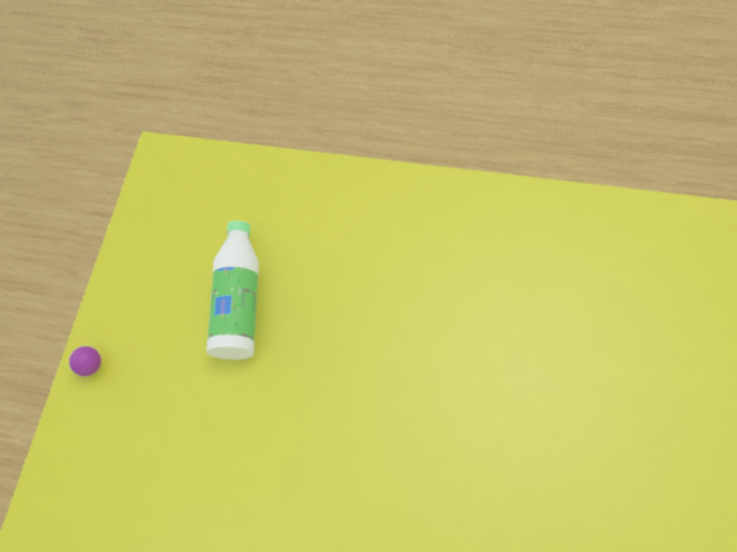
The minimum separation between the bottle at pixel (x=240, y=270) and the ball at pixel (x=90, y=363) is 14.9 cm.
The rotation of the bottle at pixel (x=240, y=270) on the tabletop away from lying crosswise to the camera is 90 deg.
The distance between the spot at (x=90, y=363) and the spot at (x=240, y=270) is 22.7 cm.
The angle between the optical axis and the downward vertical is 23 deg.
